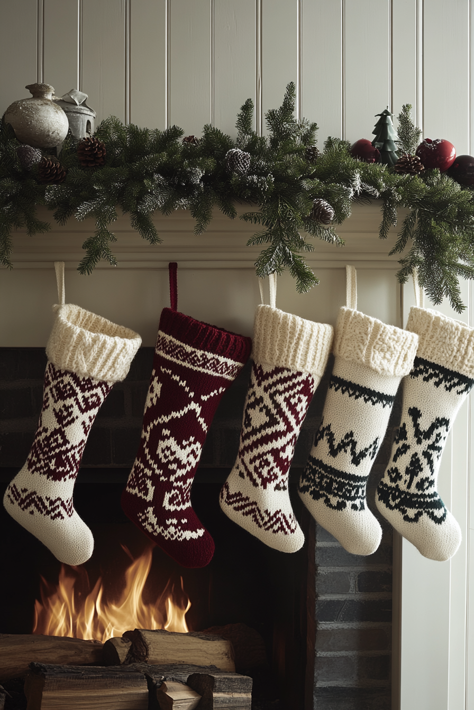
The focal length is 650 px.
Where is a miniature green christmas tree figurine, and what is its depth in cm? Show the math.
Location: (385, 138)
Edges: (382, 111), (389, 166)
Size in pixels = sqrt((389 - 382)^2 + (166 - 111)^2) = 55 px
True size: about 11.7 cm
Distance from the camera = focal length * true size / size in pixels = 650 * 11.7 / 55 = 138.3 cm
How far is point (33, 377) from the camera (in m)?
1.45
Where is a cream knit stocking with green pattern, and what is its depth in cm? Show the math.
Location: (354, 427)
Edges: (335, 536), (374, 319)
Size in pixels = sqrt((374 - 335)^2 + (536 - 319)^2) = 220 px
True size: about 43.0 cm
Distance from the camera = focal length * true size / size in pixels = 650 * 43.0 / 220 = 127.0 cm
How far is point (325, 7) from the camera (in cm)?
149.6
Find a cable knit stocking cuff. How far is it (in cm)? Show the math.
Location: (91, 344)
Edges: (53, 329), (130, 361)
Size in pixels = sqrt((130 - 53)^2 + (361 - 329)^2) = 83 px
True size: about 15.9 cm
Distance from the camera = focal length * true size / size in pixels = 650 * 15.9 / 83 = 124.5 cm
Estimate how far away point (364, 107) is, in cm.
148.8
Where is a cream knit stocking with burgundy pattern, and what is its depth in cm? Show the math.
Location: (273, 424)
Edges: (258, 538), (293, 316)
Size in pixels = sqrt((293 - 258)^2 + (538 - 316)^2) = 225 px
True size: about 43.7 cm
Distance from the camera = focal length * true size / size in pixels = 650 * 43.7 / 225 = 126.2 cm
